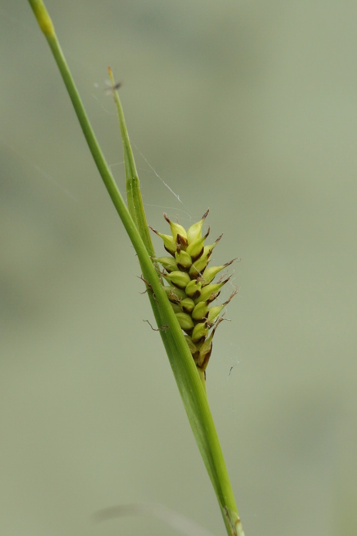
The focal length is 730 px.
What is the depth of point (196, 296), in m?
0.08
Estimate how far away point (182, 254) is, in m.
0.08
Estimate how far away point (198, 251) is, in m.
0.08
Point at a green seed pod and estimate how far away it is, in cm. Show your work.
Position in the image: (192, 287)
Endpoints: (178, 223), (203, 380)
Apparent span = √((203 - 178)² + (380 - 223)²) = 159 px
Actual span ≈ 1.8 cm
Depth = focal length · actual span / apparent span = 730 · 1.8 / 159 = 8.3 cm
